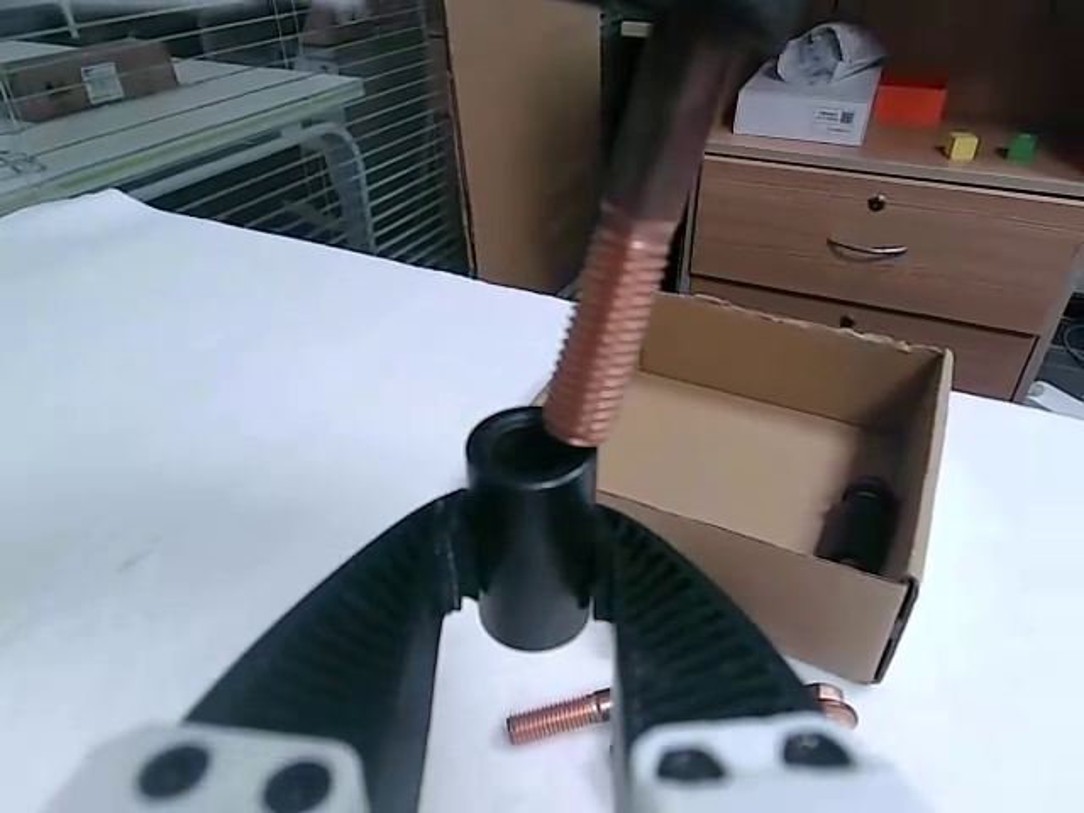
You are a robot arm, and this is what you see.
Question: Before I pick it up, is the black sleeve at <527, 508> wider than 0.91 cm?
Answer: yes

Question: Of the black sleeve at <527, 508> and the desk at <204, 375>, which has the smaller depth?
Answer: black sleeve

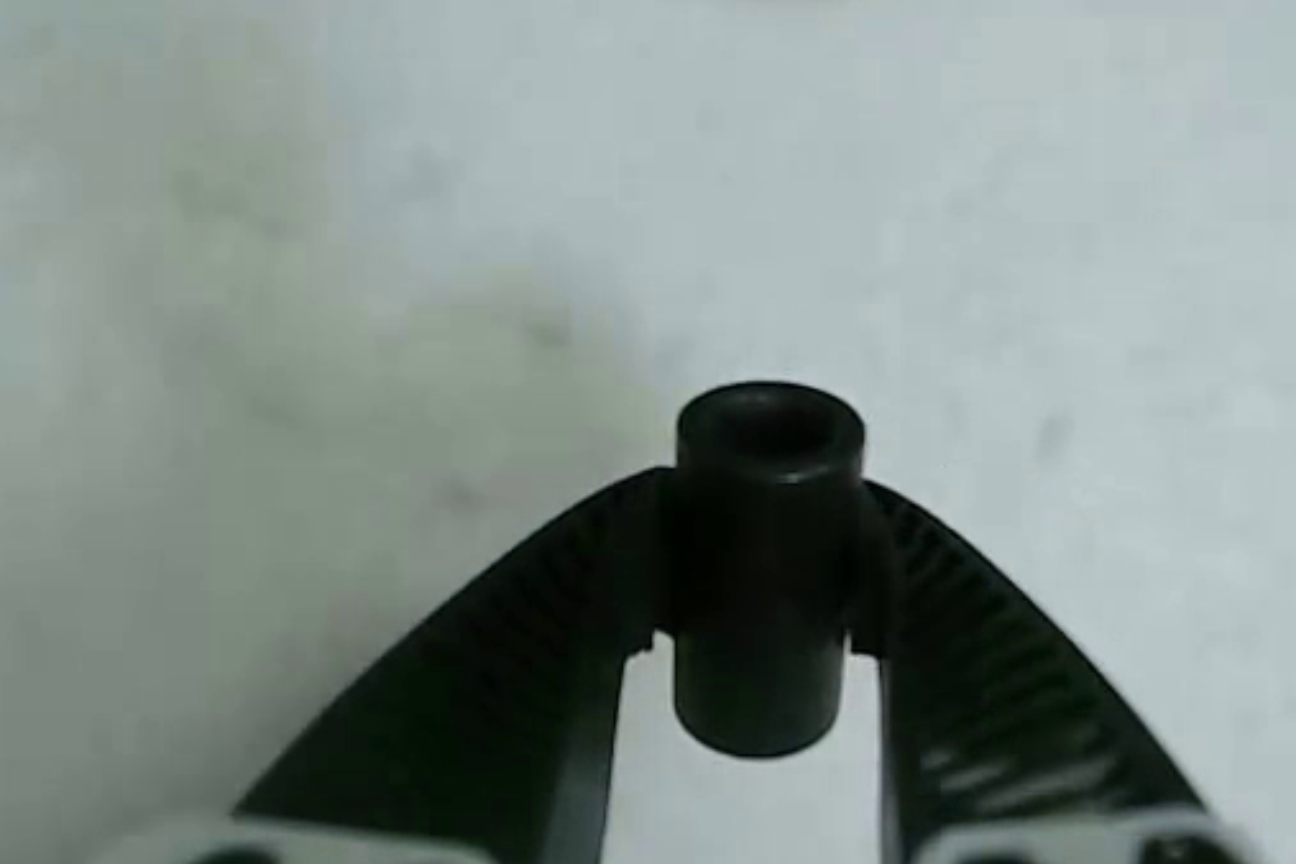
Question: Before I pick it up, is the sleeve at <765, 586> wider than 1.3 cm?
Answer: yes

